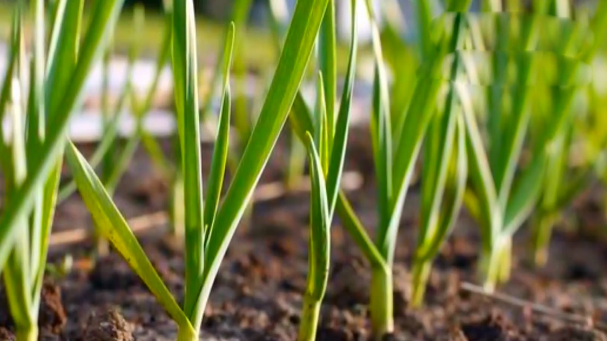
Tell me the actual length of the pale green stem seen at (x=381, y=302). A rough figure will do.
0.05 m

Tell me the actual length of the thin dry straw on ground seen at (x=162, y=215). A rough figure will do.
0.32 m

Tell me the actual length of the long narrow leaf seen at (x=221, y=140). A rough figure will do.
0.12 m

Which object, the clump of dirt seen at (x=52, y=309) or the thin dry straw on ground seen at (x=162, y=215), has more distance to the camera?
The thin dry straw on ground

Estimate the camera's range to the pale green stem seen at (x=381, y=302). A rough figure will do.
1.02 m

